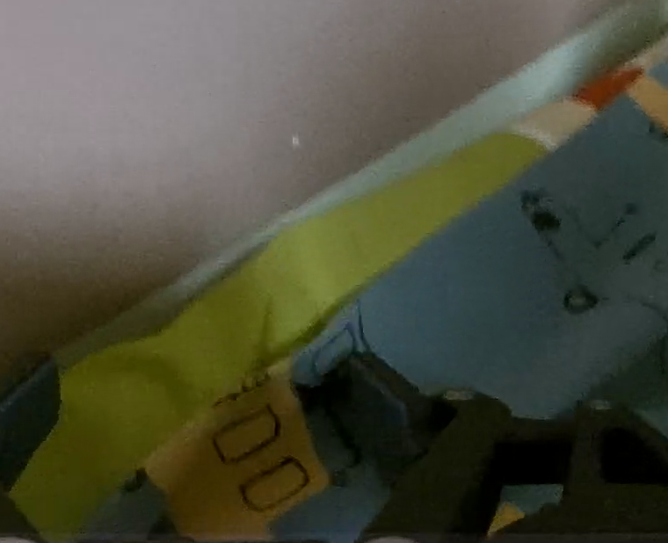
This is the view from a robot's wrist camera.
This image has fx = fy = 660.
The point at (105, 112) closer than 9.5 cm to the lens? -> no
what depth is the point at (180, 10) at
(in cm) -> 17.2 cm from the camera.
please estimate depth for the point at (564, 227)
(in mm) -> Roughly 182 mm.
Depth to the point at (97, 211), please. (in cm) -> About 20.3 cm.
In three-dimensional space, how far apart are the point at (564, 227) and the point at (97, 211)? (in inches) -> Roughly 5.7 in in a straight line.
